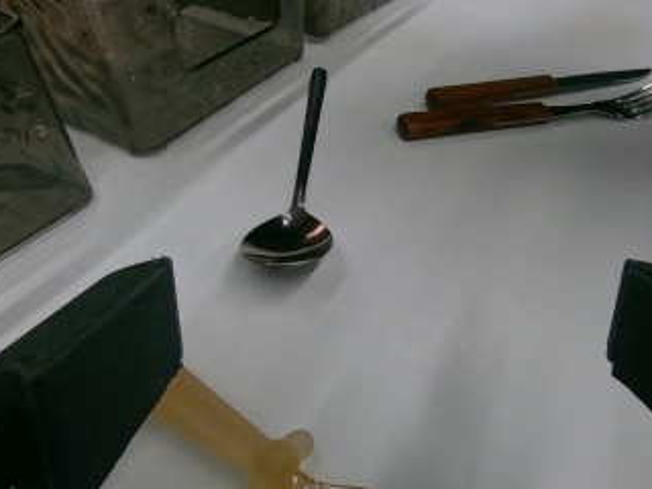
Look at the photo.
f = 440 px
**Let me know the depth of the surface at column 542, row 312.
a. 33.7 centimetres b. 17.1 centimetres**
b

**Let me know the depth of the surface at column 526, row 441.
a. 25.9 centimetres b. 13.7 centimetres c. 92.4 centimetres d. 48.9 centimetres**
b

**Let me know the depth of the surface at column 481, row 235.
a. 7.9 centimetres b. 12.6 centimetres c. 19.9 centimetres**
c

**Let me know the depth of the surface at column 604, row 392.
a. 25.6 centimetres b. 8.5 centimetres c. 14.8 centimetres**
c

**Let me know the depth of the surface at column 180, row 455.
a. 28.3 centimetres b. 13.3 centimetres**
b

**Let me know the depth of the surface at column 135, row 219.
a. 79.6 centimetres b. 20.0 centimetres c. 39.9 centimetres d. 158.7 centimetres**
b

